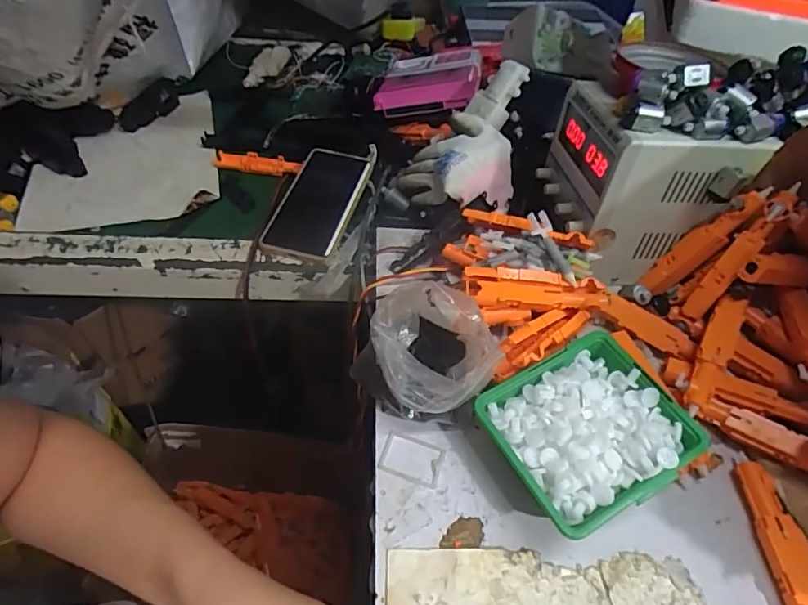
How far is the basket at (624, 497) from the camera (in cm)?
37.5
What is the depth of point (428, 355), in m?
0.35
